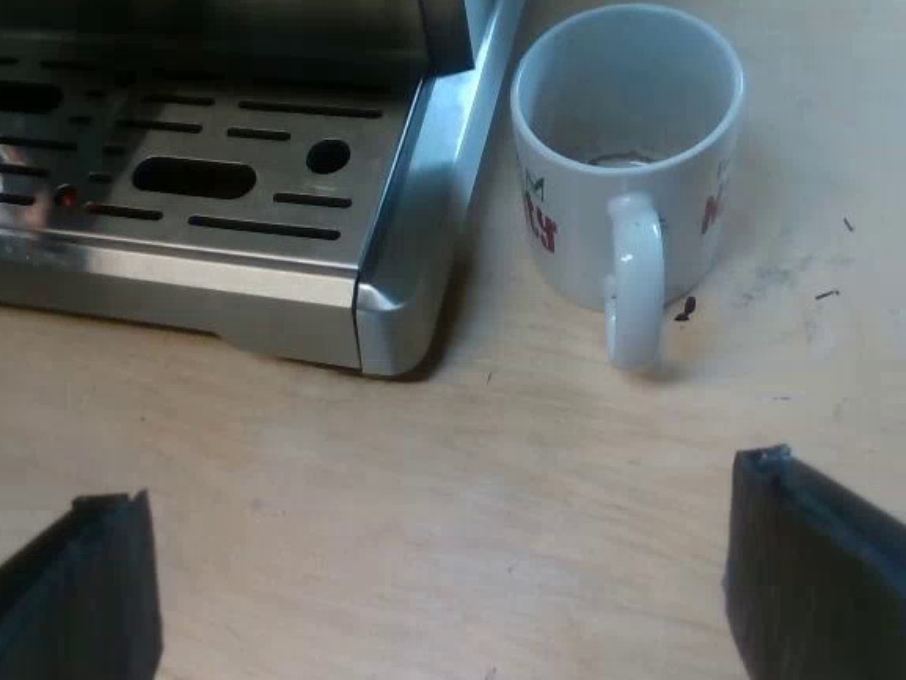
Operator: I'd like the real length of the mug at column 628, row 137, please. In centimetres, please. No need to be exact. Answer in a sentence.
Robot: At full length, the mug at column 628, row 137 measures close to 12 centimetres.
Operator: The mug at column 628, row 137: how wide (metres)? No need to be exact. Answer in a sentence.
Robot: A grasp on the mug at column 628, row 137 requires a jaw opening of about 0.08 metres.
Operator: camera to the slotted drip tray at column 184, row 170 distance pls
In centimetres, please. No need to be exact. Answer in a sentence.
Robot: Along the camera's viewing axis, the slotted drip tray at column 184, row 170 is 42 centimetres out.
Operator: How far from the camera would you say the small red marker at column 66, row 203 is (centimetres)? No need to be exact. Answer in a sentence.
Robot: Relative to the camera, the small red marker at column 66, row 203 sits at a depth of 42 centimetres.
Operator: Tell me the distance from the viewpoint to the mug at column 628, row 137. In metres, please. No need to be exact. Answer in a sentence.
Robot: The depth of the mug at column 628, row 137 is 0.42 metres.
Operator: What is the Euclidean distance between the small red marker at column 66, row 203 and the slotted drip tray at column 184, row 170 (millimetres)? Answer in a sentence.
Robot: The vector from the small red marker at column 66, row 203 to the slotted drip tray at column 184, row 170 has a length of 52 millimetres.
